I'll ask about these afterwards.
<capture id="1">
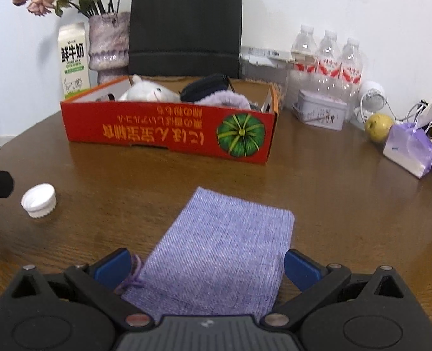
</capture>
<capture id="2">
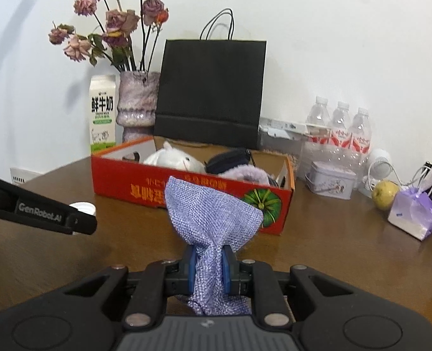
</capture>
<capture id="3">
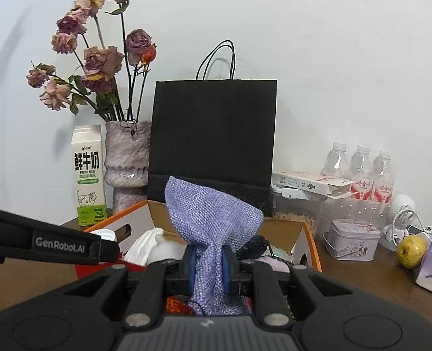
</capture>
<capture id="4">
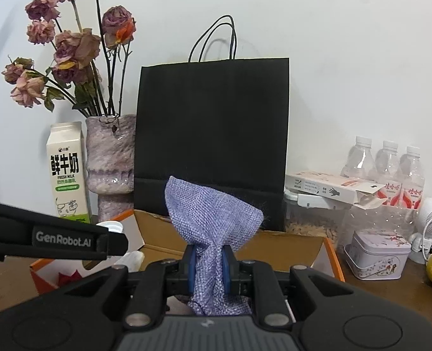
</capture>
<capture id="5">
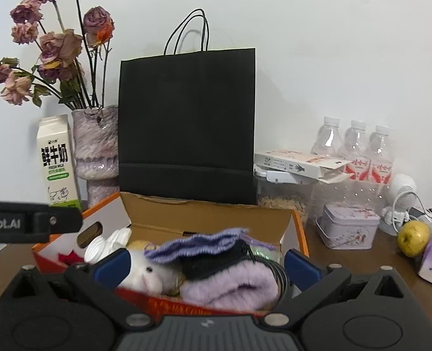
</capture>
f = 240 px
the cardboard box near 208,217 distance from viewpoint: 40.3 cm
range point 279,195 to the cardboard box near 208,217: 13.0 cm
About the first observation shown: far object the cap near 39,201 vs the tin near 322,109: the tin
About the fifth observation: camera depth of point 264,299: 20.5 cm
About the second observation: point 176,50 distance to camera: 51.7 cm
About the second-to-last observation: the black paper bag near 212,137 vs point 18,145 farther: point 18,145
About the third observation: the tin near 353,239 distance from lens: 38.9 cm
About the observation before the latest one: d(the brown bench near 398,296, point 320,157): 29.4 cm
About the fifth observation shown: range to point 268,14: 40.7 cm
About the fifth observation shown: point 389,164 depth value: 39.5 cm
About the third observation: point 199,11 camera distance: 51.4 cm
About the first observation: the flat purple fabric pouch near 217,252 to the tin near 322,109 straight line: 40.9 cm
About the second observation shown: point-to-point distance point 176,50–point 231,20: 19.6 cm
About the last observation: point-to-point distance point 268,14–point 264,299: 51.1 cm
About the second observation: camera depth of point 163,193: 34.1 cm
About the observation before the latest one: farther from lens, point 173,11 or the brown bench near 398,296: point 173,11
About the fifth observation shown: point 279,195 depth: 40.2 cm
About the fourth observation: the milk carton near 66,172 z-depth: 38.8 cm
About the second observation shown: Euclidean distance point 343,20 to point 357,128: 31.6 cm
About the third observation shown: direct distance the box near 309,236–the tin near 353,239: 13.0 cm
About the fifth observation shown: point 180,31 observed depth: 44.6 cm
